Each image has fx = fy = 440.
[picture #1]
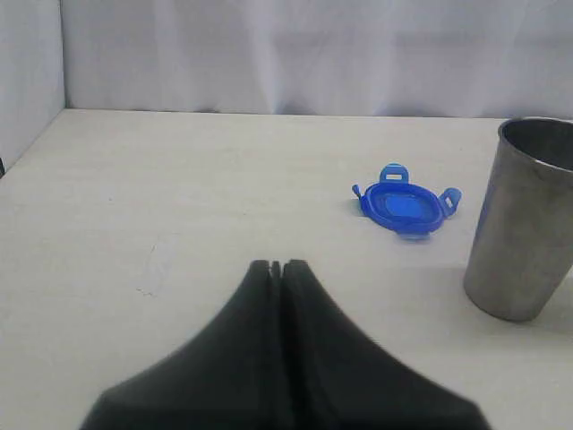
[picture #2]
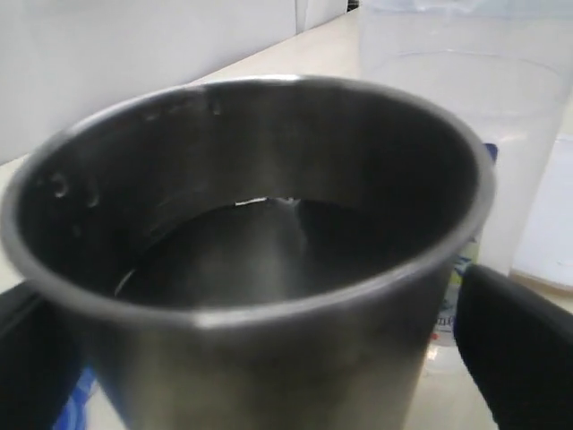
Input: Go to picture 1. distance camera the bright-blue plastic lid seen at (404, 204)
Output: 48.0cm
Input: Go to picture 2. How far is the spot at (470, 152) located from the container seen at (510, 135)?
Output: 5.6cm
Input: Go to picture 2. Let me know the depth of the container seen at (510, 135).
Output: 13.6cm
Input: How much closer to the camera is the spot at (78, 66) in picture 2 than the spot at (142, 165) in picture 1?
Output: 7.8cm
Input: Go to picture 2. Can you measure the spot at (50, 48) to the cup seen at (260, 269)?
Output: 40.6cm
